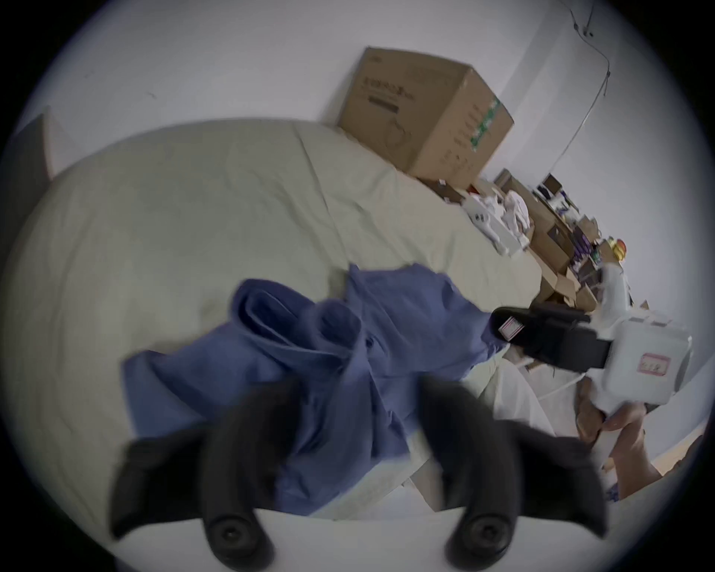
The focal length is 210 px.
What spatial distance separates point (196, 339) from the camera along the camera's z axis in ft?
0.550

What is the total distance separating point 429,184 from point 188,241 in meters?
0.780

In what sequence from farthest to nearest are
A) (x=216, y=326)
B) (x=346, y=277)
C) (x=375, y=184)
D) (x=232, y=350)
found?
(x=375, y=184) → (x=346, y=277) → (x=216, y=326) → (x=232, y=350)

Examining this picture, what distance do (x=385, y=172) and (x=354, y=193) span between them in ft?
0.803

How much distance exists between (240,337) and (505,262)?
0.707 meters

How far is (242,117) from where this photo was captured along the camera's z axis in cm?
64.0

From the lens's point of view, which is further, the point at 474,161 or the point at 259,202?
the point at 474,161

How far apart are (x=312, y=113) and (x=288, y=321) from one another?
1.103 m

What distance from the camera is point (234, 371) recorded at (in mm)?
151

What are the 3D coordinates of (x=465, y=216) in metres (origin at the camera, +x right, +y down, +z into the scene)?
(0.374, -0.245, 0.652)

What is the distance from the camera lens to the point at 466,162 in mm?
769

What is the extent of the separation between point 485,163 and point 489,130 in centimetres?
22.4

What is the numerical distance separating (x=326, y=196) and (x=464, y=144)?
2.257 feet

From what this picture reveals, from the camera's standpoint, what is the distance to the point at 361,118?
2.555 feet

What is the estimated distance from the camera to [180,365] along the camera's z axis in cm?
13.4

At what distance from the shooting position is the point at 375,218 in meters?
0.403

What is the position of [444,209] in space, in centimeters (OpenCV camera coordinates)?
(27.0, -24.3, 60.0)

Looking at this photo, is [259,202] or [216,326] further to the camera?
[259,202]

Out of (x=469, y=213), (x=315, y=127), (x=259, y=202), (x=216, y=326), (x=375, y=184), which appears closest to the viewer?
(x=216, y=326)

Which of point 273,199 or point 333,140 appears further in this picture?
point 333,140

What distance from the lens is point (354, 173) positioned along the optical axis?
0.519 meters

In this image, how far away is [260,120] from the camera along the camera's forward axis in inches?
25.81

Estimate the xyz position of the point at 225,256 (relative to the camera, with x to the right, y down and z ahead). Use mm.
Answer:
(-170, -40, 237)
